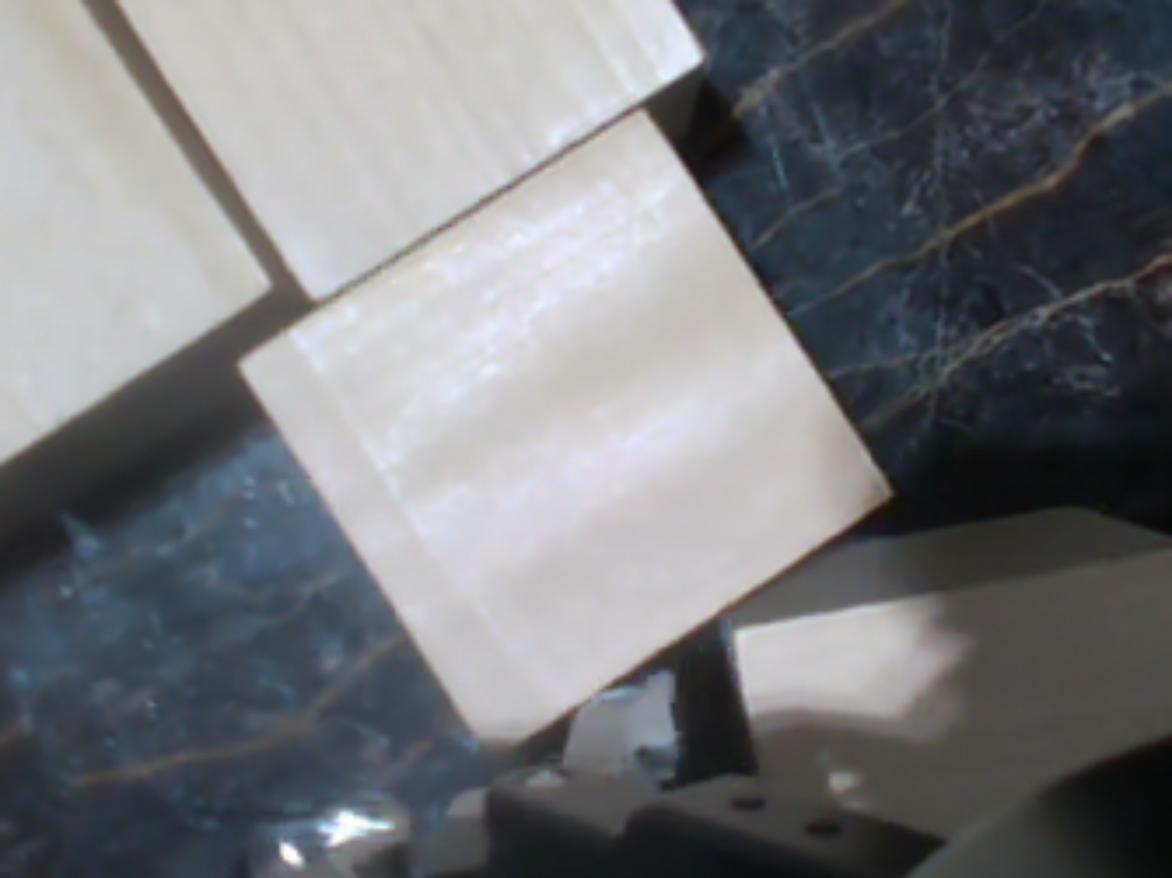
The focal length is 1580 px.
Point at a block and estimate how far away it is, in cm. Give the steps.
Pixel: (561, 425)
Edge pixels: (366, 560), (768, 299)
Span in the image = √((768 − 366)² + (560 − 299)²) = 479 px
Actual span ≈ 5.9 cm
Depth = focal length × actual span / span in the image = 1580 × 5.9 / 479 = 19.5 cm
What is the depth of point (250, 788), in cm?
25.0
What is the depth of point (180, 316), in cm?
19.3
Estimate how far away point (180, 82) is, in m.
0.20
